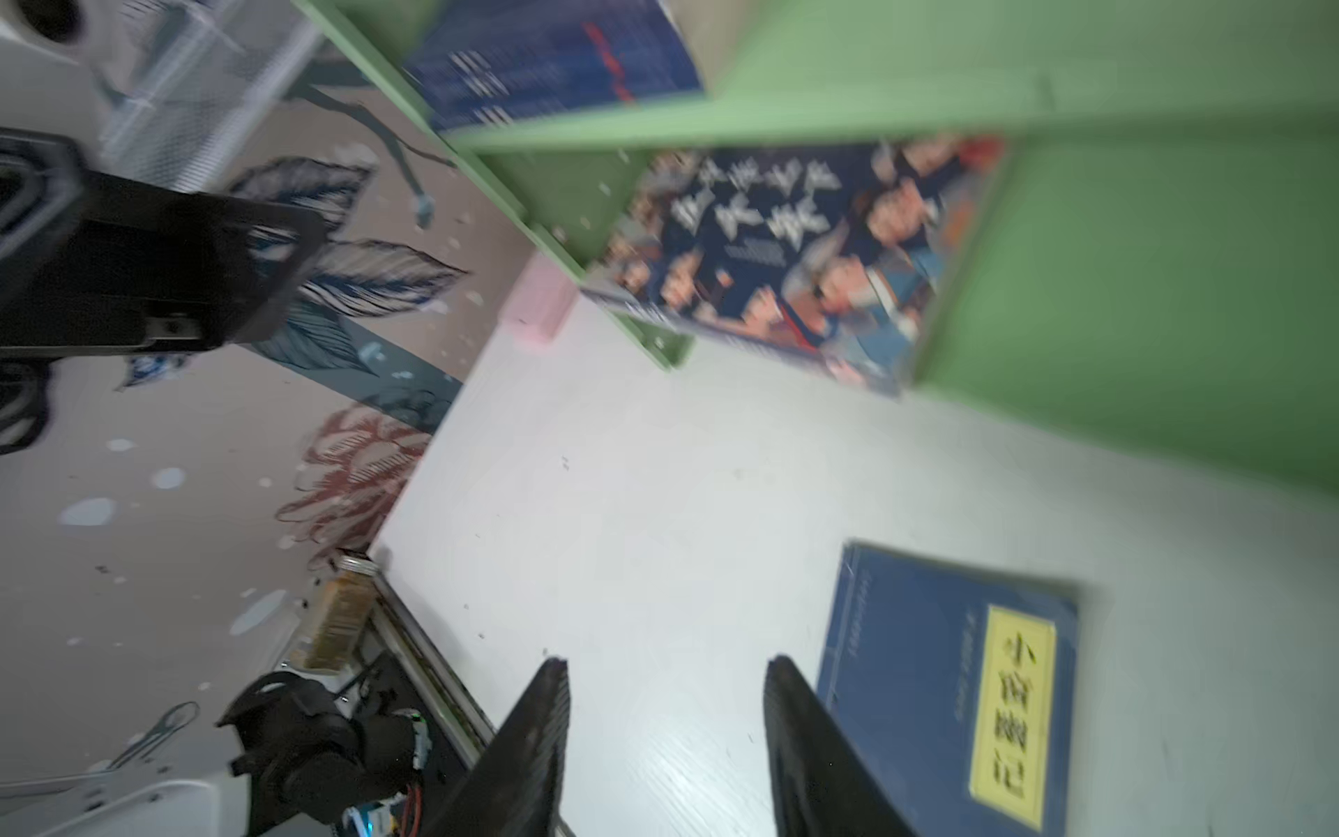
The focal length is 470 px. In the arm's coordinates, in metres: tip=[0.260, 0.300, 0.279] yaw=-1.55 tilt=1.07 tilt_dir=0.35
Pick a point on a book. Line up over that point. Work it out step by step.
Book: at (950, 652)
Spot straight below the gripper: (874, 688)
Error right in the image ≈ 0.046 m
Error up in the image ≈ 0.017 m
Image right, in the arm's axes = (cos(yaw), sin(yaw)) = (cos(-1.55), sin(-1.55)) = (0.021, -1.000)
Image up, in the arm's axes = (-sin(yaw), cos(yaw)) = (1.000, 0.021)
Move = error right * image right + error up * image up = 0.046 * (0.021, -1.000) + 0.017 * (1.000, 0.021) = (0.018, -0.046) m
Goal = tip + move = (0.260, 0.300) + (0.018, -0.046) = (0.278, 0.254) m
Distance to move = sqrt(0.018^2 + (-0.046)^2) = 0.049 m
Lined up to begin with (within 0.02 m)? 0.049 >= 0.02, so no
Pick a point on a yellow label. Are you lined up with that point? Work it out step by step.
Yellow label: at (1006, 786)
Spot straight below the gripper: (874, 688)
Error right in the image ≈ 0.056 m
Error up in the image ≈ -0.042 m
Image right, in the arm's axes = (cos(yaw), sin(yaw)) = (cos(-1.55), sin(-1.55)) = (0.021, -1.000)
Image up, in the arm's axes = (-sin(yaw), cos(yaw)) = (1.000, 0.021)
Move = error right * image right + error up * image up = 0.056 * (0.021, -1.000) + (-0.042) * (1.000, 0.021) = (-0.041, -0.057) m
Goal = tip + move = (0.260, 0.300) + (-0.041, -0.057) = (0.219, 0.243) m
Distance to move = sqrt((-0.041)^2 + (-0.057)^2) = 0.070 m
Lined up (within 0.02 m)? 0.070 >= 0.02, so no
